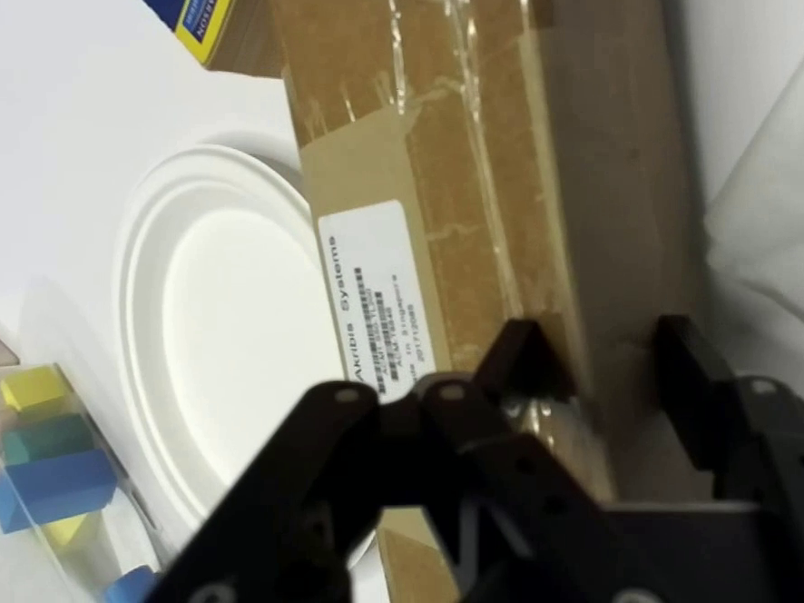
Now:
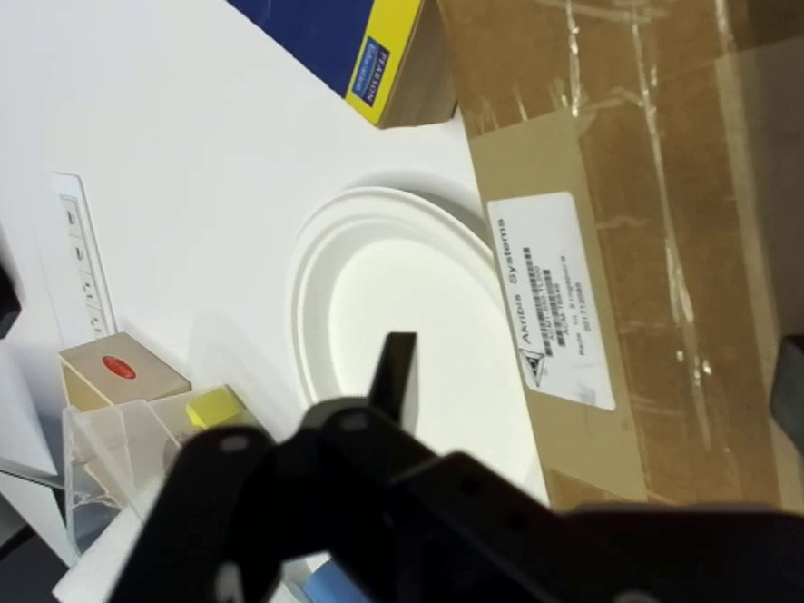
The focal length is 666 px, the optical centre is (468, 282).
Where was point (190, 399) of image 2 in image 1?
[7, 374]
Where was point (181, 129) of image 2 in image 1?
[28, 69]
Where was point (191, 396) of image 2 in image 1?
[11, 371]
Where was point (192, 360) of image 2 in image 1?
[22, 333]
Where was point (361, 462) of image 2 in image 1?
on the gripper
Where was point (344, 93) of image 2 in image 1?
[174, 25]
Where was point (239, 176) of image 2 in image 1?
[83, 127]
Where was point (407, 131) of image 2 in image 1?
[257, 88]
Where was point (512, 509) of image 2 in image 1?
on the gripper
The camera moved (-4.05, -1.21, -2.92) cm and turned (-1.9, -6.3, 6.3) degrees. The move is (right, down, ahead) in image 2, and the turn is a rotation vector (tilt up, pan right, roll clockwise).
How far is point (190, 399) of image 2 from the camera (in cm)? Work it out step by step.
In image 1: (7, 374)
Lens distortion: small
Corrected for the turn = (7, 374) rotated by (1.9, 6.3, -6.3) degrees = (120, 389)
Shift in x = 120 - 190 = -70 px
Pixels from centre = 120 - 468 = -348 px
Depth = (focal length * move right - pixels from centre * move ahead) / shift = (666 * (-4.05) - (-348) * (-2.92)) / (-70) = (-2697.3 - 1016.16) / (-70) = -3713.46 / (-70) = 53.0 cm
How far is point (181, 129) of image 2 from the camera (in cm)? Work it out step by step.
In image 1: (28, 69)
Lens distortion: small
Corrected for the turn = (28, 69) rotated by (1.9, 6.3, -6.3) degrees = (103, 102)
Shift in x = 103 - 181 = -78 px
Pixels from centre = 103 - 468 = -365 px
Depth = (focal length * move right - pixels from centre * move ahead) / shift = (666 * (-4.05) - (-365) * (-2.92)) / (-78) = (-2697.3 - 1065.8) / (-78) = -3763.1 / (-78) = 48.2 cm
